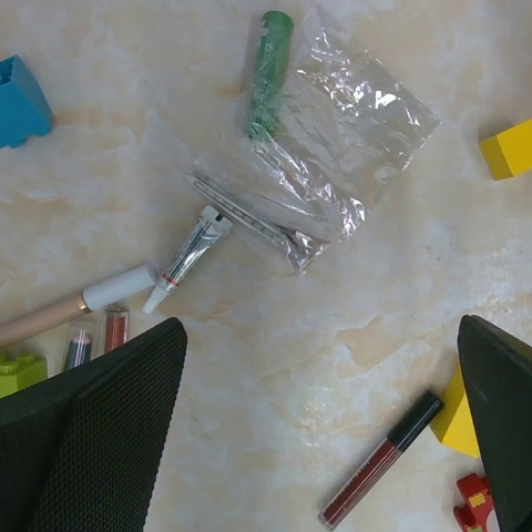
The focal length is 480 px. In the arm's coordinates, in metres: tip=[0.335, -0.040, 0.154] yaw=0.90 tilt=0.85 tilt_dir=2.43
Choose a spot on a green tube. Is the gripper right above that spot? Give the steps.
Green tube: at (273, 60)
Where the gripper would land: (308, 292)
Error right in the picture ≈ -0.021 m
Error up in the picture ≈ 0.128 m
Picture right, in the arm's axes = (cos(yaw), sin(yaw)) = (cos(0.90), sin(0.90)) = (0.622, 0.783)
Picture up, in the arm's axes = (-sin(yaw), cos(yaw)) = (-0.783, 0.622)
Move = error right * picture right + error up * picture up = -0.021 * (0.622, 0.783) + 0.128 * (-0.783, 0.622) = (-0.113, 0.063) m
Target = tip + move = (0.335, -0.040) + (-0.113, 0.063) = (0.222, 0.023) m
Length of the move = sqrt((-0.113)^2 + 0.063^2) = 0.129 m
Lined up (within 0.02 m)? 0.129 >= 0.02, so no
